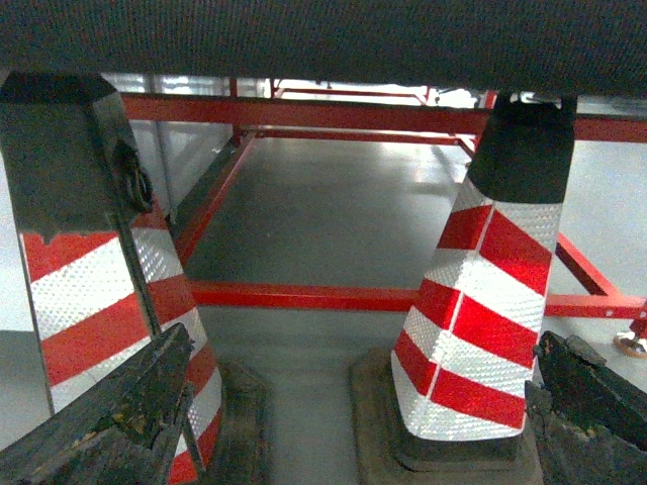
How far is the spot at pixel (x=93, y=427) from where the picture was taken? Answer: 6.6 cm.
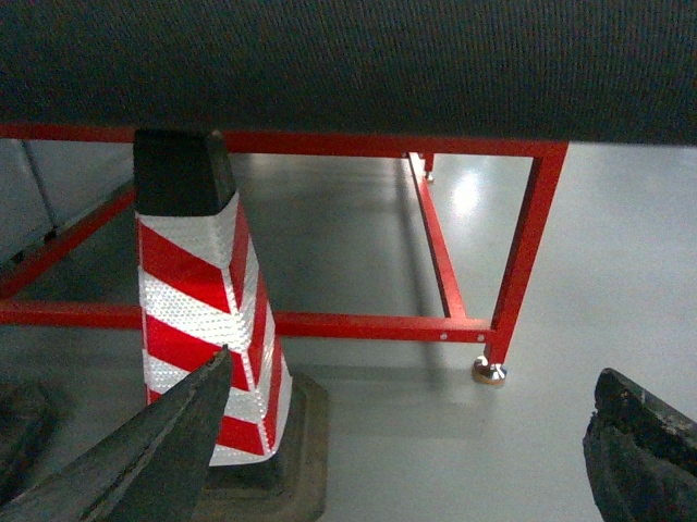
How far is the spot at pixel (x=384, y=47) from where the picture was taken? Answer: 11.4 cm.
